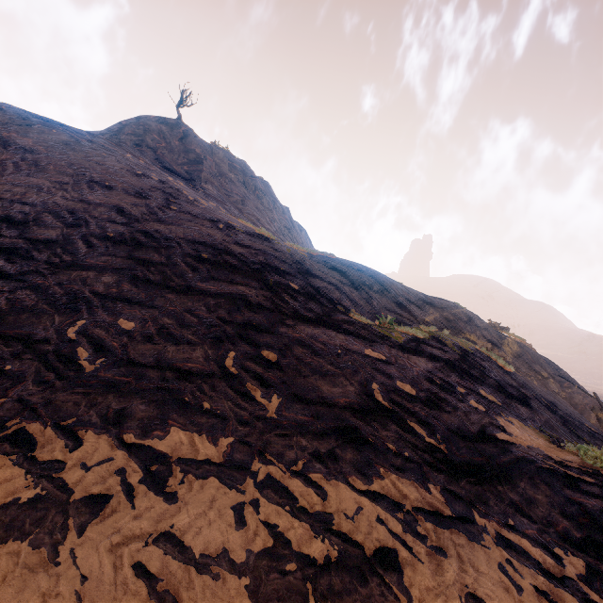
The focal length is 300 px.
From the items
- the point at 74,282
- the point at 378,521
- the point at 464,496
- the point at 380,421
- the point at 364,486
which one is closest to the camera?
the point at 378,521

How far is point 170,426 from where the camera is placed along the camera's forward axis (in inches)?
164

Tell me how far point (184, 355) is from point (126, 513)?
3027 mm

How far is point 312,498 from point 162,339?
13.6 ft

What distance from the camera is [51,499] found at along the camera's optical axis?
9.57ft

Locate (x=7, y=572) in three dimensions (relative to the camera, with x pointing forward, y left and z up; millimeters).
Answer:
(2307, 2253, -2072)

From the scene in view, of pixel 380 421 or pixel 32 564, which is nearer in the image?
pixel 32 564

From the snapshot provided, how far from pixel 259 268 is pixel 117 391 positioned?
609 centimetres

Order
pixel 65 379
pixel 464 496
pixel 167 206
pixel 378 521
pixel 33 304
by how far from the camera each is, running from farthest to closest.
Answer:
1. pixel 167 206
2. pixel 33 304
3. pixel 65 379
4. pixel 464 496
5. pixel 378 521

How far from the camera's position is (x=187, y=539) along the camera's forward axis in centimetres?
284

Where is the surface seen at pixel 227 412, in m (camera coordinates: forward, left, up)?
(4.68, 1.15, -1.72)

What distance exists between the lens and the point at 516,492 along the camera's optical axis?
4598 millimetres

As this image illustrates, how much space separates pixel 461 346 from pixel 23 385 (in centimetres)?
1068

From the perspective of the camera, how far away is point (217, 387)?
16.9 ft

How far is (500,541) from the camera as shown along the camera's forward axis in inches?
147

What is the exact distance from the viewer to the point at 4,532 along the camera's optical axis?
256cm

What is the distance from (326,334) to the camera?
7.55 m

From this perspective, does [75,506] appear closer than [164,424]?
Yes

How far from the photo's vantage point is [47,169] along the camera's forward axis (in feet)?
41.5

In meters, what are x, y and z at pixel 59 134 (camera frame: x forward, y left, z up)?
(16.28, 13.05, 9.03)

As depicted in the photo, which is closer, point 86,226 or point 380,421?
point 380,421

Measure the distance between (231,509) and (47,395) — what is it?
3125 millimetres

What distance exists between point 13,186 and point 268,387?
12763mm
